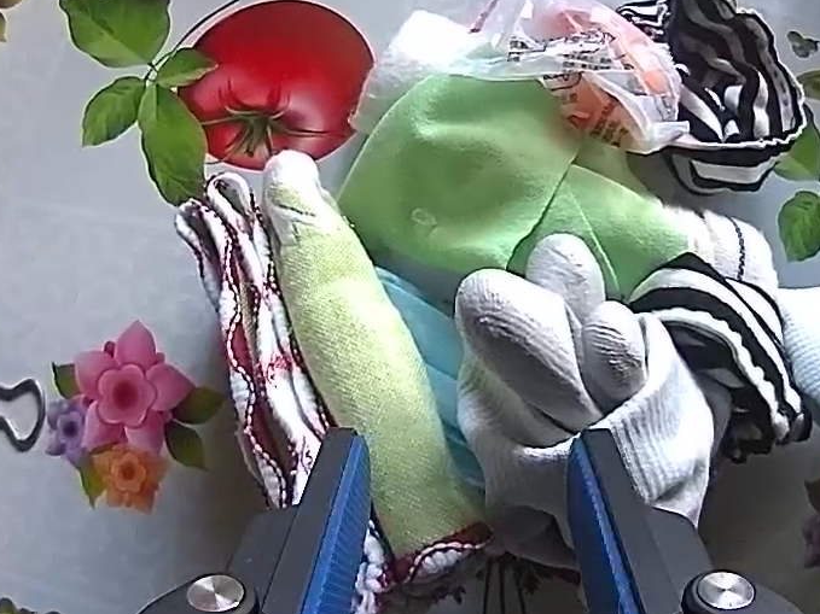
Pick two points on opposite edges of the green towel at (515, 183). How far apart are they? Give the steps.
True span ≈ 8.3 cm
Edge pixels: (349, 170), (651, 195)
Apparent span = √((651 - 349)² + (195 - 170)²) = 303 px
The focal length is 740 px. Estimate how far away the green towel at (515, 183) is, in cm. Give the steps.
Distance = focal length × true span / apparent span = 740 × 8.3 / 303 = 20.3 cm
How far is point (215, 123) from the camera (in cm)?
23.7
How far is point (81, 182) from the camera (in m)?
0.227
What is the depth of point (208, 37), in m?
0.245
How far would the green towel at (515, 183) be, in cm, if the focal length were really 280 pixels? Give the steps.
Distance = focal length × true span / apparent span = 280 × 8.3 / 303 = 7.7 cm
